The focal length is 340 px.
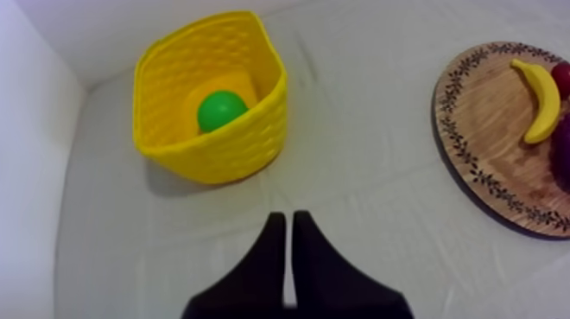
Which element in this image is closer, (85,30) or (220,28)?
(220,28)

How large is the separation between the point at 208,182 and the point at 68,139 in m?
0.377

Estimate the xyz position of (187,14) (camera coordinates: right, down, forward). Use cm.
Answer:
(-18.9, -28.4, 58.9)

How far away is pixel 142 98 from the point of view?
16.60 inches

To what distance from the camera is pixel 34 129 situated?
48.4 centimetres

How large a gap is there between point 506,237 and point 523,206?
43 millimetres

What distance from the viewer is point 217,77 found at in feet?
1.740

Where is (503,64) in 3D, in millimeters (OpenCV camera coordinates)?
(338, -148, 420)

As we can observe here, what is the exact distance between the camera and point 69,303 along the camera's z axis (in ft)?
1.318

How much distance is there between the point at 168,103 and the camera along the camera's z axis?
1.586ft

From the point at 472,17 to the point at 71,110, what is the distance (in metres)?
0.818

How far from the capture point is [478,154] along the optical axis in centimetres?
36.2

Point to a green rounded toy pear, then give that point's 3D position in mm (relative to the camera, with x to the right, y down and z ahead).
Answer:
(220, 111), at (-83, -63, 425)

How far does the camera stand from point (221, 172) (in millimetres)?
402

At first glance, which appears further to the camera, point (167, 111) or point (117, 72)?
point (117, 72)

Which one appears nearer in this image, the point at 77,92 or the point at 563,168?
the point at 563,168

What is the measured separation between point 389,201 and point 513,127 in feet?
0.684

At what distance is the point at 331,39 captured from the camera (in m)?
0.545
